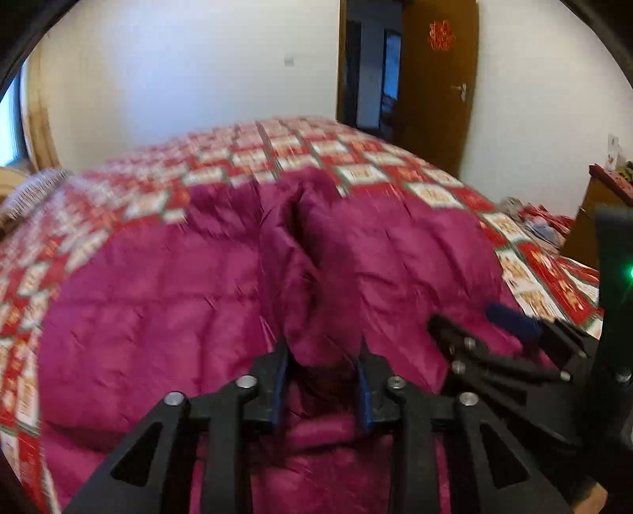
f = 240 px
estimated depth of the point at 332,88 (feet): 5.6
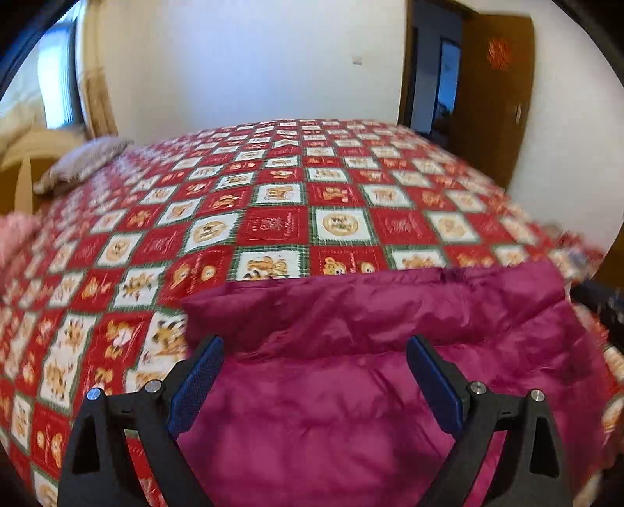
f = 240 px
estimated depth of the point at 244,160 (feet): 1.9
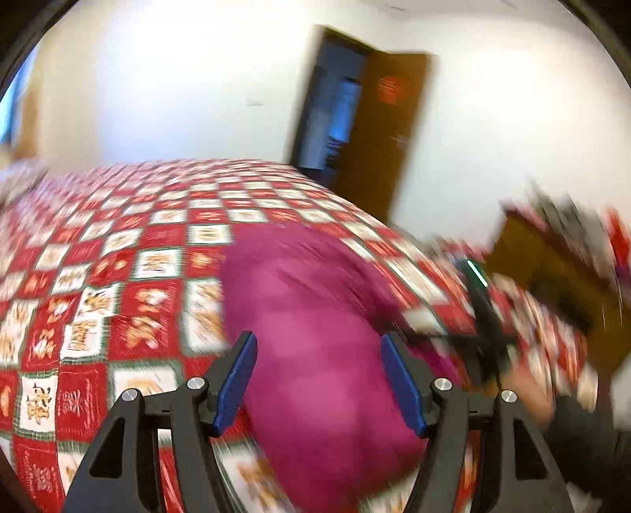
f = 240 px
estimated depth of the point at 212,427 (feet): 0.2
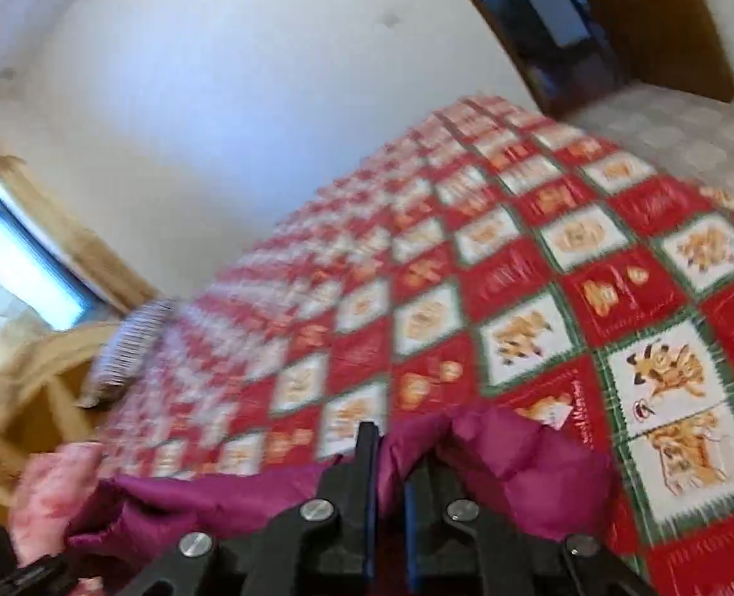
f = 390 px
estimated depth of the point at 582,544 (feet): 0.2
